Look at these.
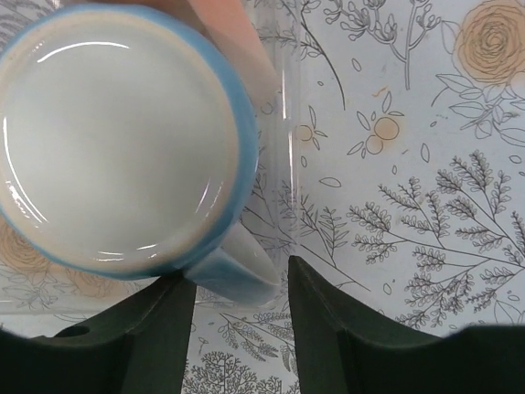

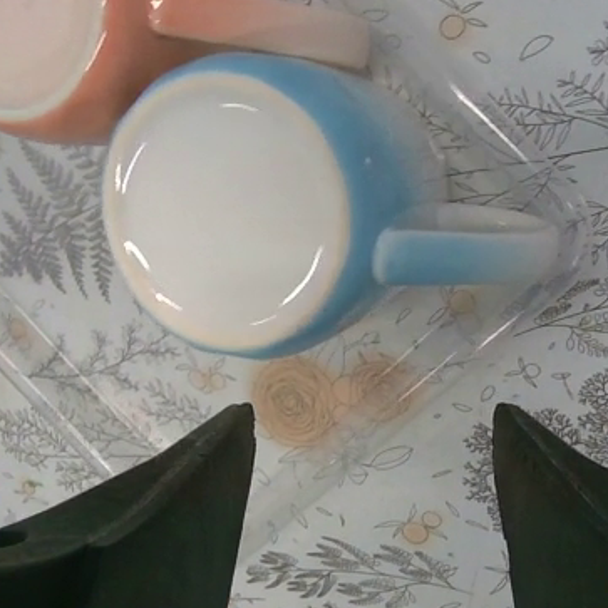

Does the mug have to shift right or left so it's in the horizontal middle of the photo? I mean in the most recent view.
Right
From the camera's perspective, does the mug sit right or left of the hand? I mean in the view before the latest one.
Left
